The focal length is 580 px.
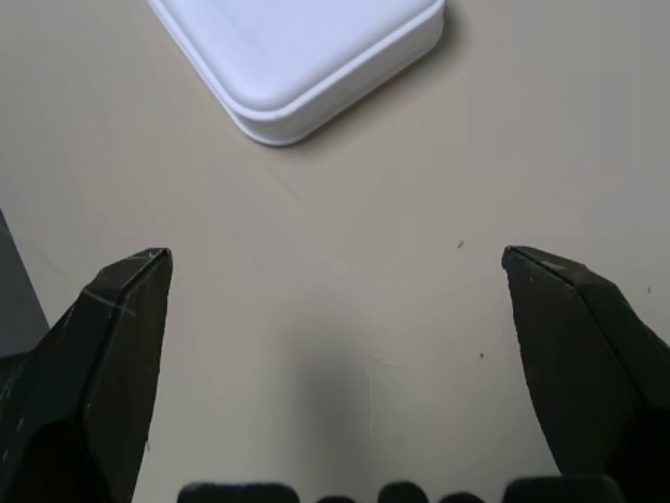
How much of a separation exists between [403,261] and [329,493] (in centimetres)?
7.6

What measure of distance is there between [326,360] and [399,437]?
0.107ft

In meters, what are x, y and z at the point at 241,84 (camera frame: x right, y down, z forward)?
(-0.032, -0.056, 0.191)

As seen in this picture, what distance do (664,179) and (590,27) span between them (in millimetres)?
61

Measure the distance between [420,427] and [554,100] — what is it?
0.120 meters

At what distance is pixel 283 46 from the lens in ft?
0.628

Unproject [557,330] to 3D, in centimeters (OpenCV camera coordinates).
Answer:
(3.8, 1.3, 10.2)

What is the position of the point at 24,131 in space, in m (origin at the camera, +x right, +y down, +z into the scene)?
(-0.119, -0.046, 0.211)

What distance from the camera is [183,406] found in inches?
7.29

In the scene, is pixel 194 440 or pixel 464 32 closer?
pixel 194 440

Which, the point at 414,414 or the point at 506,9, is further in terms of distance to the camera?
the point at 506,9

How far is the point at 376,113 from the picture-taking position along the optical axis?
0.208 meters

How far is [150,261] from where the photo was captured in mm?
111

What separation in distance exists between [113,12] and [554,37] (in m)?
0.169

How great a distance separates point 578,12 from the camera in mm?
212

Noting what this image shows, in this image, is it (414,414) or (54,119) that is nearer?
(414,414)

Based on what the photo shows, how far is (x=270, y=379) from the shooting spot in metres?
0.186

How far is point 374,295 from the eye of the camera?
0.191 m

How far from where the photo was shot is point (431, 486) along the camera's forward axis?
0.580ft

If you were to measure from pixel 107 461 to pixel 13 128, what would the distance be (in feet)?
0.579

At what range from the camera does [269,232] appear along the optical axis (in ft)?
0.650
